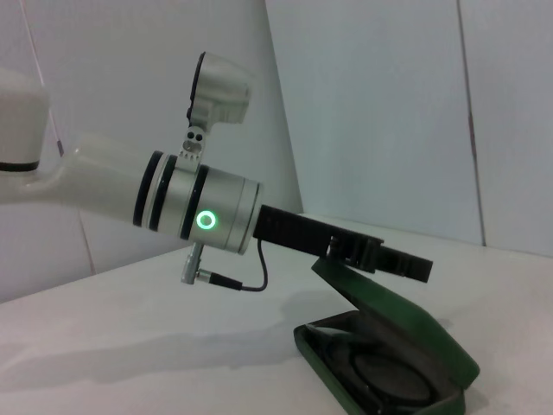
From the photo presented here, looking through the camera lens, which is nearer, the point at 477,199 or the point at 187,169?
the point at 187,169

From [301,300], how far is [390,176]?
247mm

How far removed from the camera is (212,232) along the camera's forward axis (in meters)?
0.330

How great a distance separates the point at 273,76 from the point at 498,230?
45.9 centimetres

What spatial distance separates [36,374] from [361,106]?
0.497m

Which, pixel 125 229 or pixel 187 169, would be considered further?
pixel 125 229

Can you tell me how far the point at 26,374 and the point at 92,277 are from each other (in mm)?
262

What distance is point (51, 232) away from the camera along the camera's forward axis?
0.695 m

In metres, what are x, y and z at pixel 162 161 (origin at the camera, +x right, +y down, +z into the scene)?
(-0.076, -0.030, 0.329)

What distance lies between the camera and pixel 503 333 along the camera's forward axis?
1.374 ft

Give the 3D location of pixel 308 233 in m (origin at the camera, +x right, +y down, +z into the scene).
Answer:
(0.017, 0.016, 0.348)

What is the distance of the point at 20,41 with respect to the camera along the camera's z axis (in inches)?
25.69

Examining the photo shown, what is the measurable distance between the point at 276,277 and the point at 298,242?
10.80 inches

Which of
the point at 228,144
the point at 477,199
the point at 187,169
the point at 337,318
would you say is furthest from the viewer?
the point at 228,144

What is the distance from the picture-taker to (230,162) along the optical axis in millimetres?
840

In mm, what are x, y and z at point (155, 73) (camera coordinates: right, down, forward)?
(-180, -194, 751)

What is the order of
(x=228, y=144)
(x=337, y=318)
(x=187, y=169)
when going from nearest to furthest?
(x=187, y=169) → (x=337, y=318) → (x=228, y=144)

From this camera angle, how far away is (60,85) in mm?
679

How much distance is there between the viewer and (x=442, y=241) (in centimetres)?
65.5

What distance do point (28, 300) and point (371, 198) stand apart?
47.7cm

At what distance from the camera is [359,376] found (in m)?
0.357

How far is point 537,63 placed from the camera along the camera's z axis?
489 mm

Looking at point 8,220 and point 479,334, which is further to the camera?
point 8,220
